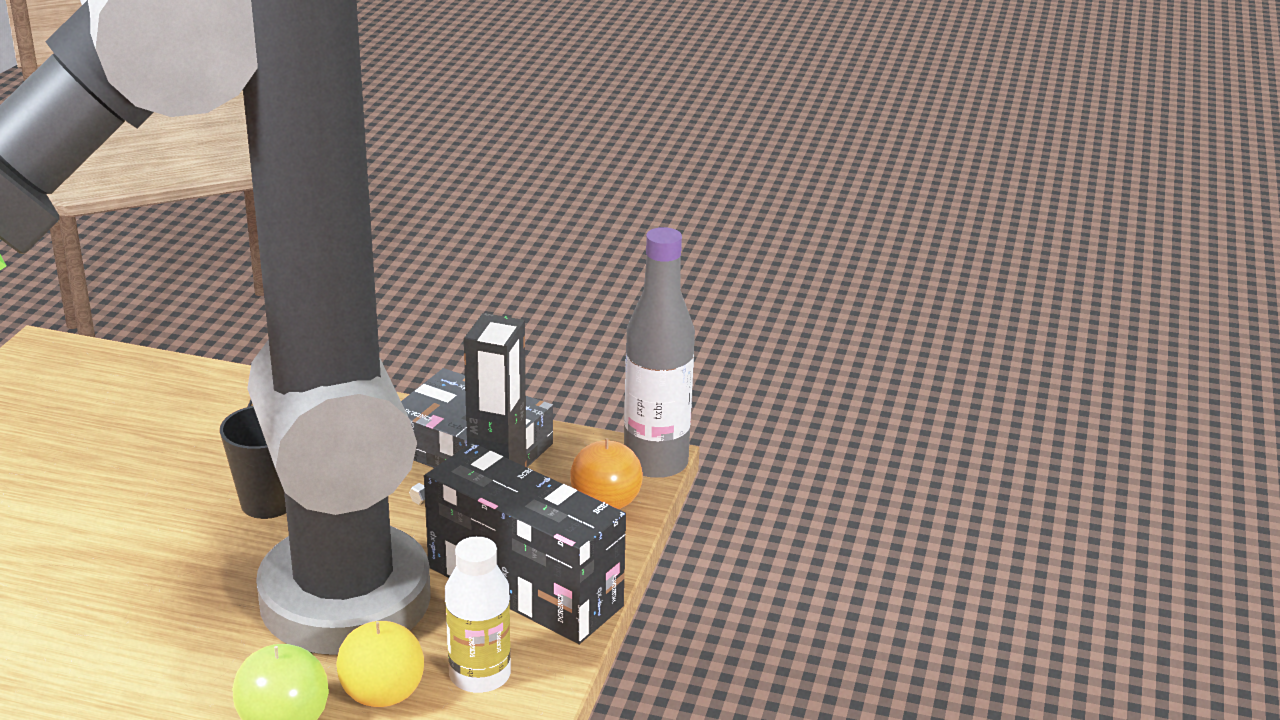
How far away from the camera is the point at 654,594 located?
2775 millimetres

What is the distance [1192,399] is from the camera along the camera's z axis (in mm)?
3318

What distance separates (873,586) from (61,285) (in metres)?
1.715

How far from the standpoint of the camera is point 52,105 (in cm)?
109.7

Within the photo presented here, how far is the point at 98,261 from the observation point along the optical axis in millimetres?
3678

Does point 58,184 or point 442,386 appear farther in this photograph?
point 442,386

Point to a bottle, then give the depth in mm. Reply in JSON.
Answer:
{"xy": [660, 363], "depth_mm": 1485}

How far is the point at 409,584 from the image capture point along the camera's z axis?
4.450ft

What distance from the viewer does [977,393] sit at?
10.883ft

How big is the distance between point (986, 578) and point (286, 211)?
75.37 inches

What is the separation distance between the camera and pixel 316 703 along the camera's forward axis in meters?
1.238

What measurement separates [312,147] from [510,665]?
436 mm

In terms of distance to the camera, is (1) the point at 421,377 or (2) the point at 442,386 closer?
(2) the point at 442,386

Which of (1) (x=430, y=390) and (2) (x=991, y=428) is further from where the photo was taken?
(2) (x=991, y=428)

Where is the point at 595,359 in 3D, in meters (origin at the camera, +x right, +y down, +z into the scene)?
(-0.088, -0.001, 3.388)

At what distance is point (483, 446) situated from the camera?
4.721 ft

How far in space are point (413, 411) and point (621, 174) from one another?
261.5 cm

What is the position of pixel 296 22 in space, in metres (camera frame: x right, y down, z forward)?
(-0.219, -0.215, 1.090)
